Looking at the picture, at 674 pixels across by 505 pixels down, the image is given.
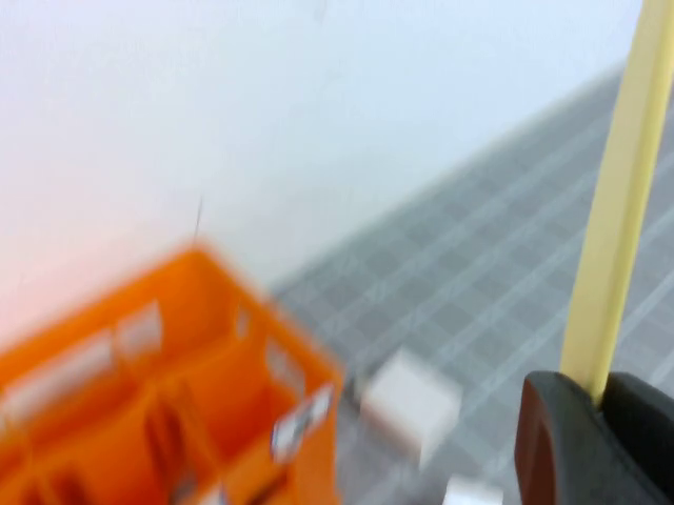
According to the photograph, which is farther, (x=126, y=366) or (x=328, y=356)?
(x=328, y=356)

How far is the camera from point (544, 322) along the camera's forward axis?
580 mm

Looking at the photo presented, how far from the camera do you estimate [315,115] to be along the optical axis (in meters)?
0.485

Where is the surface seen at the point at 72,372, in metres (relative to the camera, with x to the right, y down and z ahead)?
(-0.170, 0.073, 0.417)

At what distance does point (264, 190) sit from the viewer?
0.492 metres

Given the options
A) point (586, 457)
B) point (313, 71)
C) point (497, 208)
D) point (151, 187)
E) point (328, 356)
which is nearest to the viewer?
point (586, 457)

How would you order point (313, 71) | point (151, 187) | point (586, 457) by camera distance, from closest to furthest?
point (586, 457)
point (151, 187)
point (313, 71)

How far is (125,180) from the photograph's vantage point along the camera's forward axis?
389 mm

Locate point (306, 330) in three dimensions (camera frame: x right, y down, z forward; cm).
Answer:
(-2.4, 6.5, 58.8)

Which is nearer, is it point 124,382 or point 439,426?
point 124,382

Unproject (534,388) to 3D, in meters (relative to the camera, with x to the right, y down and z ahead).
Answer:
(0.034, 0.021, 0.107)

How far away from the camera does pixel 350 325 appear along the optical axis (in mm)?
593

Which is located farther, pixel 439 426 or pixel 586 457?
pixel 439 426

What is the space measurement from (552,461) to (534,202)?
25.85 inches

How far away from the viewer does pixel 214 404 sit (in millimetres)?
386

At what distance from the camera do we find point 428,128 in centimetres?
61.9

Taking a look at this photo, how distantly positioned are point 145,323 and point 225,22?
0.197 metres

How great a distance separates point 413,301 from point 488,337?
7.9 cm

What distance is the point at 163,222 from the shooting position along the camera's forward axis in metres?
0.430

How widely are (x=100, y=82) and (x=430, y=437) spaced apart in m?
0.324

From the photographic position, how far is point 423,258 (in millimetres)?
653

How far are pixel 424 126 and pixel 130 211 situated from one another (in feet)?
1.037

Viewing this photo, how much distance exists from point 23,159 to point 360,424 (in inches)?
12.23
